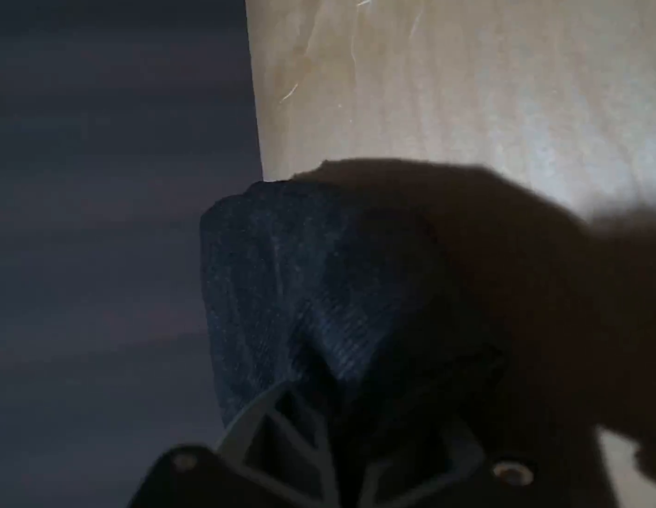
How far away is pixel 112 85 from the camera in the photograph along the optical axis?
0.73 m

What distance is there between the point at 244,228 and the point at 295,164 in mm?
110

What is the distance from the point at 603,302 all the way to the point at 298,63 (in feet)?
0.65

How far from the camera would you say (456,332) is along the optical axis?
9.0cm

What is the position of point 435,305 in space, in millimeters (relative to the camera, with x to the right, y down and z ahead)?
(22, 11, 94)

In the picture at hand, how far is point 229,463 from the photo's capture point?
0.08 meters

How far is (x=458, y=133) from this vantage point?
12.8 cm

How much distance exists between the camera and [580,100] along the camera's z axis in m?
0.09

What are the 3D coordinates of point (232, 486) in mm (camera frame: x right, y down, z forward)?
(-16, 38, 72)

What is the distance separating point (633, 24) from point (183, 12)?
83.6cm

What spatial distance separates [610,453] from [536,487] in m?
0.04

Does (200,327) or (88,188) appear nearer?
(88,188)

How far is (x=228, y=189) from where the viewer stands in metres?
0.82

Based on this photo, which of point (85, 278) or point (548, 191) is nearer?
point (548, 191)

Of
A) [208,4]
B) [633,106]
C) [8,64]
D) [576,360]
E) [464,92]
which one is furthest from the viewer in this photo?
[208,4]

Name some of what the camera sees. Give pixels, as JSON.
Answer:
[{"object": "black shorts", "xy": [294, 279]}]

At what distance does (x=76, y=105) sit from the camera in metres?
0.71

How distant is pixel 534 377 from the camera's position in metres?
0.11
